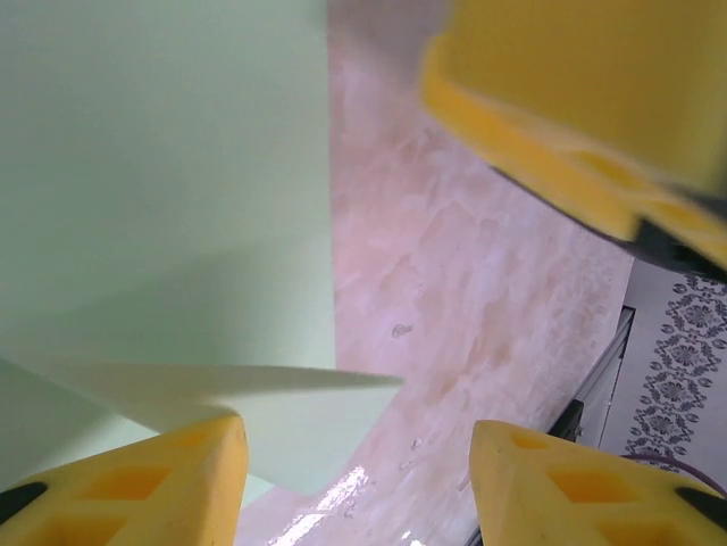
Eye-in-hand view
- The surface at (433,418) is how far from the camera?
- about 21.6 cm
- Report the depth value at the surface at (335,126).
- about 12.1 cm
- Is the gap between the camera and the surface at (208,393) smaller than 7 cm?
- no
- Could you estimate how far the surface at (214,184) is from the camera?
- about 9.9 cm
